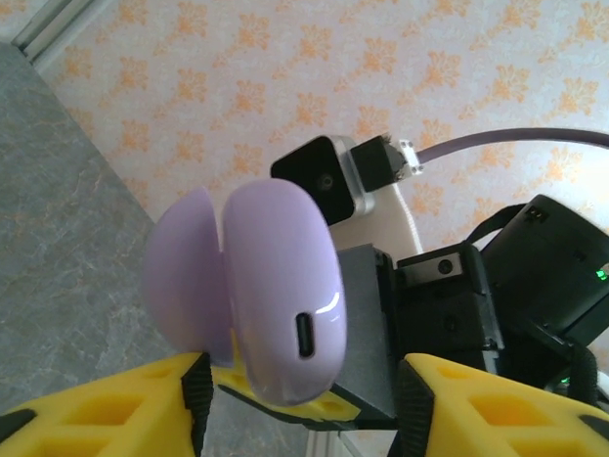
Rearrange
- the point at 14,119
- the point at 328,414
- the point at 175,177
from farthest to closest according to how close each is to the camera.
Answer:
the point at 175,177
the point at 14,119
the point at 328,414

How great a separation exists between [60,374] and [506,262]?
33.5 centimetres

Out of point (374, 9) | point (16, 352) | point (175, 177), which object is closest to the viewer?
point (16, 352)

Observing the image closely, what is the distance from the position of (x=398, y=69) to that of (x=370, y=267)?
49.4cm

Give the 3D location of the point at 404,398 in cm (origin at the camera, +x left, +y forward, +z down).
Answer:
(-2.2, 8.3, 3.7)

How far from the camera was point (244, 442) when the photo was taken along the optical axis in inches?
17.43

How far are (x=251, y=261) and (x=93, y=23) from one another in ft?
2.226

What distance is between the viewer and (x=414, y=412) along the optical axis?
77 millimetres

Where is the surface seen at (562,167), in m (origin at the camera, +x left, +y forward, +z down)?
(-0.372, 0.554, -0.087)

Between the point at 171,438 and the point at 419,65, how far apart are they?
58.1 centimetres

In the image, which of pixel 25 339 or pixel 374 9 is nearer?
pixel 25 339

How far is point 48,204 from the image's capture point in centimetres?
40.5

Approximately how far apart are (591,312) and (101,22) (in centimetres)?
69.7

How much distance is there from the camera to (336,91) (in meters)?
0.566

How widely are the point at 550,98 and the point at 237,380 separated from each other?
1.975ft

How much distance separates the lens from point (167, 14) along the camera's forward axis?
22.36 inches

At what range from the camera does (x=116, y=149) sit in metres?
0.617

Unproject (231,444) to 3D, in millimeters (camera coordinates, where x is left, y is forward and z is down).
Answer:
(82, 423, 240)

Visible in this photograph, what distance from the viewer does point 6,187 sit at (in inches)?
14.64

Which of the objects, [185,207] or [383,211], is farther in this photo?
[383,211]

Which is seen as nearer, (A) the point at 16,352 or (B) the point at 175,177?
(A) the point at 16,352

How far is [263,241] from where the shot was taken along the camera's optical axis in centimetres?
7.5

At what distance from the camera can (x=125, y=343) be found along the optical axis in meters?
0.382
